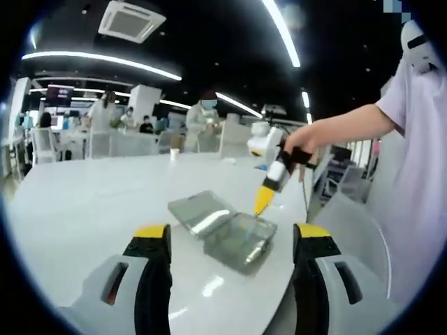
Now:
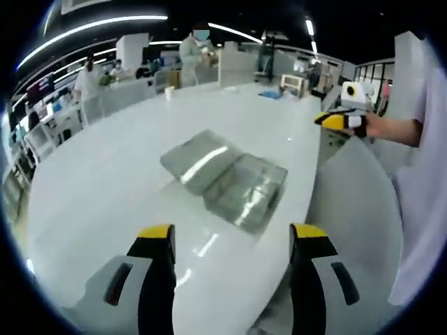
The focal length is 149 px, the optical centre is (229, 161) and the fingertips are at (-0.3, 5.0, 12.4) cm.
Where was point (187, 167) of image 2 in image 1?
[191, 215]
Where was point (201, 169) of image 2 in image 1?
[203, 219]
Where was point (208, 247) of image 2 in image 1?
[205, 283]
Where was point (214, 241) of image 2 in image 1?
[211, 279]
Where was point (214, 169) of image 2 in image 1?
[214, 220]
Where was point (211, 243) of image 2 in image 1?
[209, 280]
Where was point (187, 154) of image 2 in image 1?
[191, 205]
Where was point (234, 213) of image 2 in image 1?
[230, 258]
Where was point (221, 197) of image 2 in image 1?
[219, 244]
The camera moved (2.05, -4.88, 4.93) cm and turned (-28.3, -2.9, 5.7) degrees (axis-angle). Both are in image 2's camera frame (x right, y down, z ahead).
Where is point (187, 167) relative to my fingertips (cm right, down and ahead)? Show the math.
Same point in image 1: (191, 215)
Lens distortion: too large to triangulate
Estimated depth ~ 30.3 cm
Right of the camera ~ -8.7 cm
Down from the camera ~ 1.1 cm
Offset = (right, down, depth) - fingertips = (-8.7, 1.1, 30.3) - (-0.3, 5.0, 12.4) = (-8.4, -3.9, 17.9) cm
If I closed now, would that point be between the fingertips? no
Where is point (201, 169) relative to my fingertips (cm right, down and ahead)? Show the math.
Same point in image 1: (203, 219)
Lens distortion: too large to triangulate
Estimated depth ~ 31.0 cm
Right of the camera = (x - centre x) * depth / focal length = (201 - 229) * 31.0 / 149 = -5.8 cm
Down from the camera = (y - centre y) * depth / focal length = (169 - 161) * 31.0 / 149 = 1.7 cm
Offset = (right, down, depth) - fingertips = (-5.8, 1.7, 31.0) - (-0.3, 5.0, 12.4) = (-5.5, -3.3, 18.6) cm
If I closed now, would that point be between the fingertips? no
